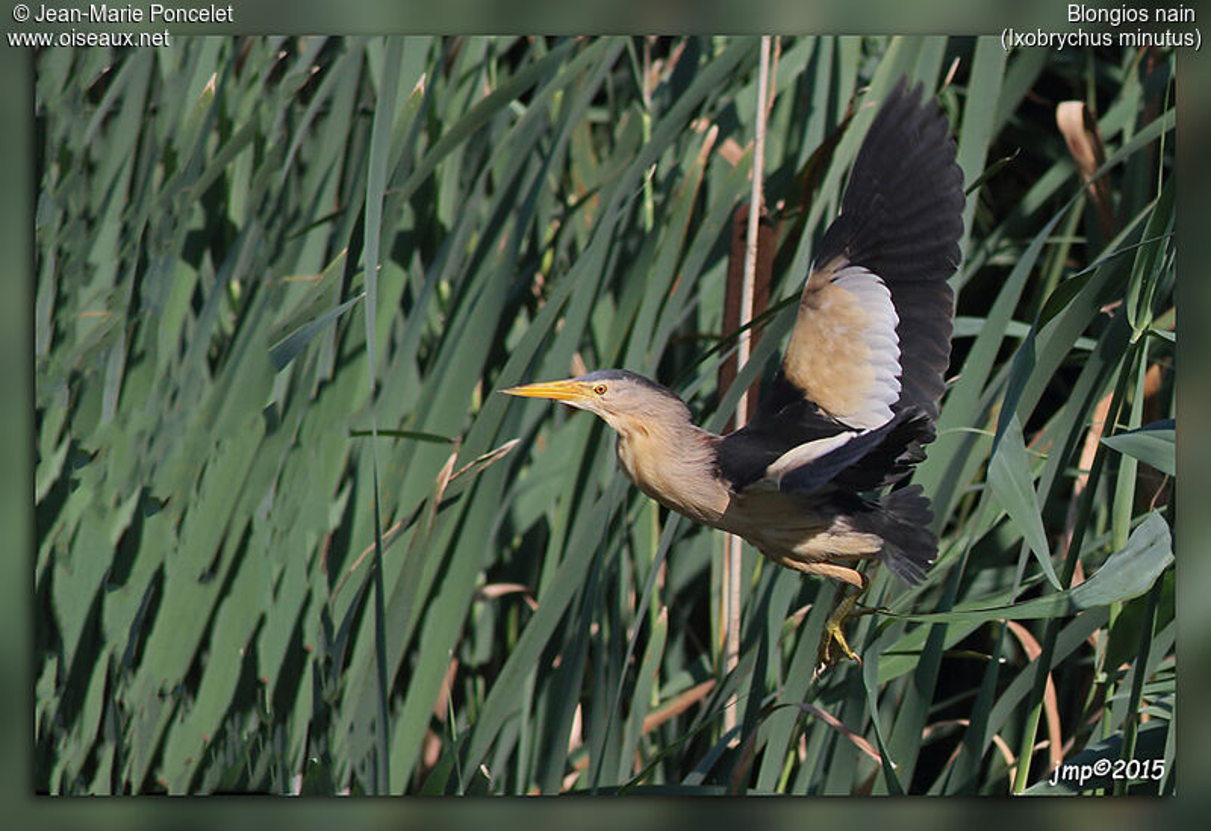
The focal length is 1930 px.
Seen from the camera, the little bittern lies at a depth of 114 cm.
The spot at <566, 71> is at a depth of 119 cm.
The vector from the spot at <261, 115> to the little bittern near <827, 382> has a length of 39 cm.
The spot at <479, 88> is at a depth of 120 cm.
